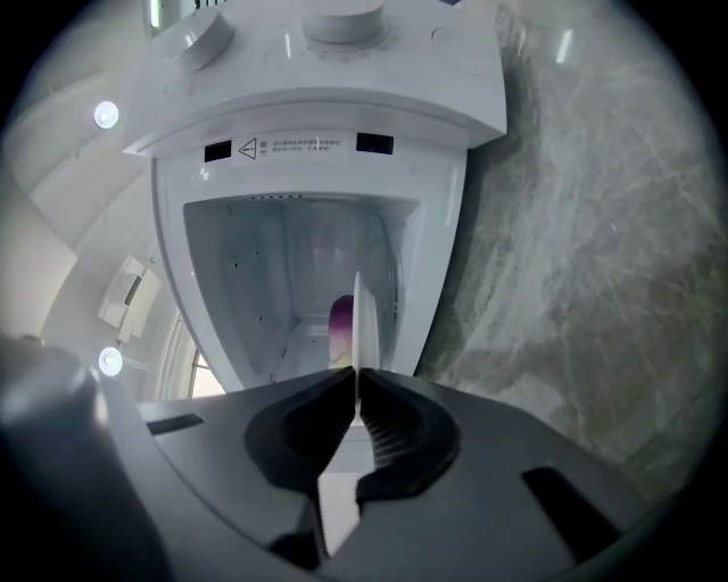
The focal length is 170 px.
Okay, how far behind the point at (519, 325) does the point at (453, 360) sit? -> 0.06m
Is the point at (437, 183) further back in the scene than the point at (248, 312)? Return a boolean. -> False
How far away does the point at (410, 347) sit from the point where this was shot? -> 0.16m
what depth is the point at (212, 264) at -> 0.12m
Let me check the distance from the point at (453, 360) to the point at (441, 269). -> 0.08m
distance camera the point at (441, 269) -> 0.12m
